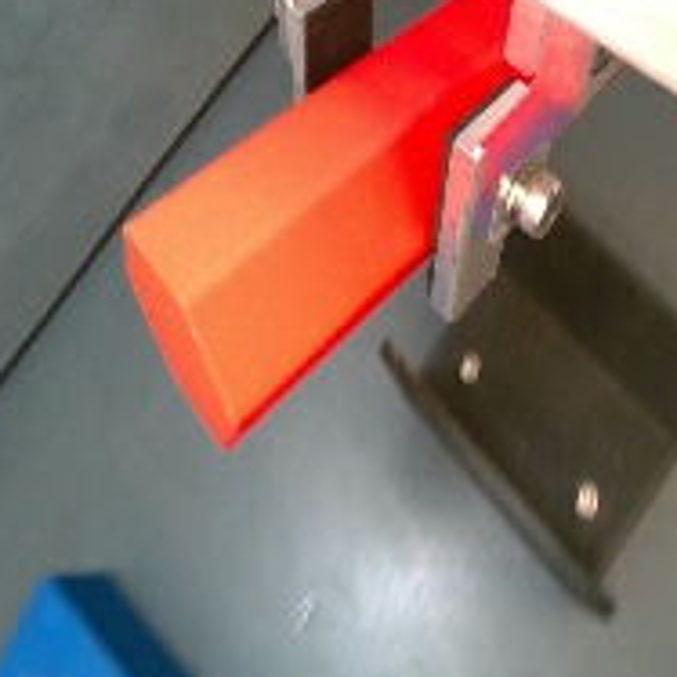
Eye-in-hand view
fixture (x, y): (581, 414)
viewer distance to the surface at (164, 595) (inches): 13.1
